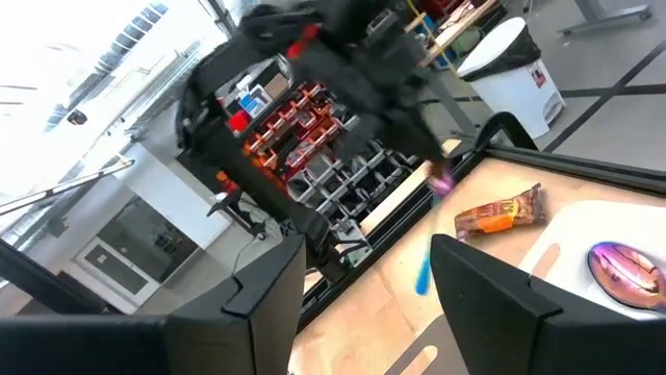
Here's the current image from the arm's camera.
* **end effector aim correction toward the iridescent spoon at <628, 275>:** Right by 24.8 cm and down by 11.8 cm
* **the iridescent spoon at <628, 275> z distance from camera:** 29.3 cm
